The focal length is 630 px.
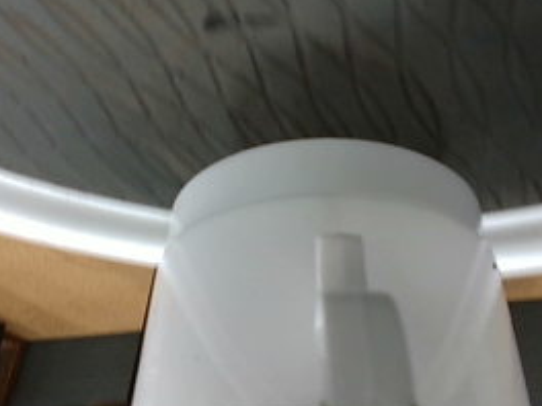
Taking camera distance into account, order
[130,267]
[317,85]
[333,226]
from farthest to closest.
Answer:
[130,267] → [317,85] → [333,226]

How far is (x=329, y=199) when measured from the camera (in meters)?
0.113

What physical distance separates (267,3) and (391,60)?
0.087ft

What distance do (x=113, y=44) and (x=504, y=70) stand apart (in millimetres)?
77

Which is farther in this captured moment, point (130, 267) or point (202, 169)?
point (130, 267)

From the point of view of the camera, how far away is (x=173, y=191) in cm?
17.5

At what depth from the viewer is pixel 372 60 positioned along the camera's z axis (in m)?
0.122

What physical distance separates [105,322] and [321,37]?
33.08 inches

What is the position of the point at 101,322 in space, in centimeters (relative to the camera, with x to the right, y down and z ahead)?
(-23.9, 17.0, 89.9)

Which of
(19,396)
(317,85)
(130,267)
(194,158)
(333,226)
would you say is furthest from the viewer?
(19,396)

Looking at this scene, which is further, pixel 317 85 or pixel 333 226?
pixel 317 85

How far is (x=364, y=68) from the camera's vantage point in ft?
0.406

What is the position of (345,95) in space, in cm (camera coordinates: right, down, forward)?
(1.6, -2.3, 13.1)

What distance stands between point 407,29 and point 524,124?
37 millimetres

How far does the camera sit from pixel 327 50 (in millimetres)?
121

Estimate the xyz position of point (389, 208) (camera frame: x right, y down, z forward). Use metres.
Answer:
(0.022, 0.001, 0.114)

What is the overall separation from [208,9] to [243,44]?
0.40 inches

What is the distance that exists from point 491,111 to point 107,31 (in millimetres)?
79

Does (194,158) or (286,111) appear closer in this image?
(286,111)

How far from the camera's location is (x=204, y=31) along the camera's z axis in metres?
0.121

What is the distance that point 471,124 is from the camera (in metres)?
0.134

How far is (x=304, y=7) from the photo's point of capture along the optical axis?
11.2cm

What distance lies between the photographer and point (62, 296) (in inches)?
32.08
